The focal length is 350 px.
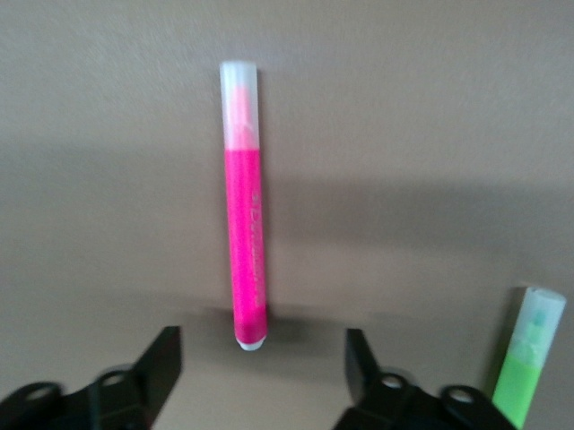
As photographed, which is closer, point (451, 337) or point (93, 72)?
point (93, 72)

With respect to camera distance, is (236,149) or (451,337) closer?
(236,149)

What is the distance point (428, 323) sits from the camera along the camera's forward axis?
0.573 feet

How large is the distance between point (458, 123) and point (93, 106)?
6.52 inches

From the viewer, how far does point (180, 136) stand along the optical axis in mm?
160

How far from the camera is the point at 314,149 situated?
158 mm

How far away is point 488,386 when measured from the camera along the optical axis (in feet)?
0.593

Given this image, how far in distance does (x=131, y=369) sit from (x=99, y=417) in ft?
0.085

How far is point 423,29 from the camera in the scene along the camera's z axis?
144 millimetres

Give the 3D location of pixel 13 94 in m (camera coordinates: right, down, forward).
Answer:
(-0.128, -0.057, 0.160)

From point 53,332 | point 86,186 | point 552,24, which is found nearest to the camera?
point 552,24

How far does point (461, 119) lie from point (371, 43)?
0.051m

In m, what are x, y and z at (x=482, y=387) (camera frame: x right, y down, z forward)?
(0.102, 0.090, 0.181)

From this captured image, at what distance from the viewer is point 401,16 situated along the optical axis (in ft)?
0.471

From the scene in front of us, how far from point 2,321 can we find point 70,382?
0.050 meters

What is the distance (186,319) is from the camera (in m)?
0.182

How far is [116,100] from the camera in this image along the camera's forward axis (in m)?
0.158

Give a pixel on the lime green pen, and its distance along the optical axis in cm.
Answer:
(528,373), 16.6 cm
